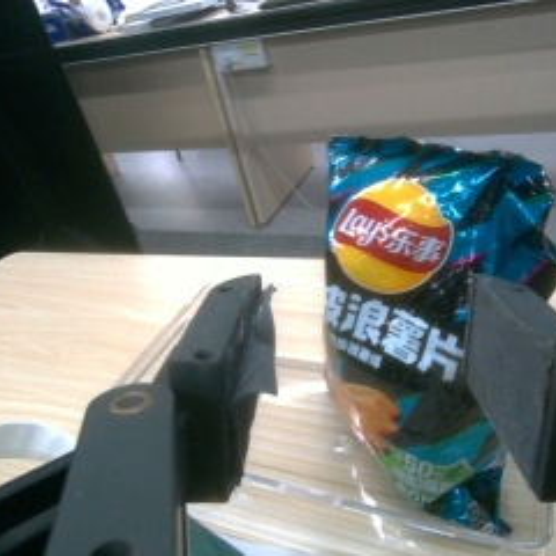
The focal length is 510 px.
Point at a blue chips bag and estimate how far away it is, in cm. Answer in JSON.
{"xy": [425, 337], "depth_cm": 23.6}
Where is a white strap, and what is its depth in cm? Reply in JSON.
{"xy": [3, 445], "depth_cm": 28.5}
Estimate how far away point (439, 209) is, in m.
0.231
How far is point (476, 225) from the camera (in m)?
0.225
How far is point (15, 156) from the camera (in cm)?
140.2
